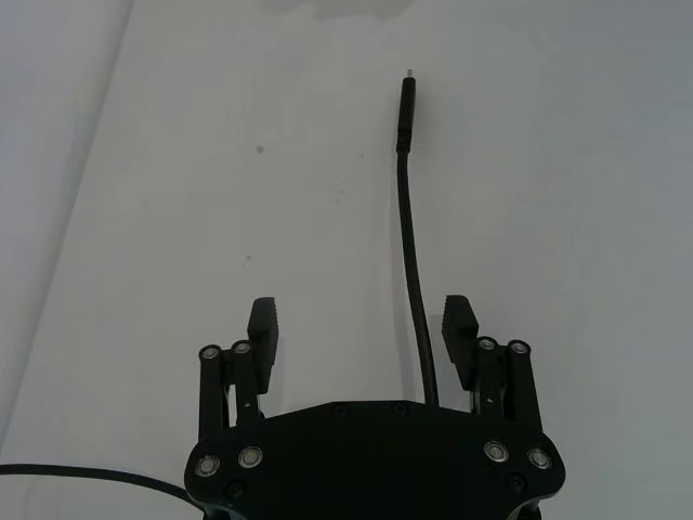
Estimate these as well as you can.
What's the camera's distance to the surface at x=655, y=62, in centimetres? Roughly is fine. Approx. 18 centimetres.
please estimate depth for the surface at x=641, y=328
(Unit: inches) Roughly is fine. Approx. 6 inches.
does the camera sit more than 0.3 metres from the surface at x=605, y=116 Nope.
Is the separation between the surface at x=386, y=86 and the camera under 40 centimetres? Yep.
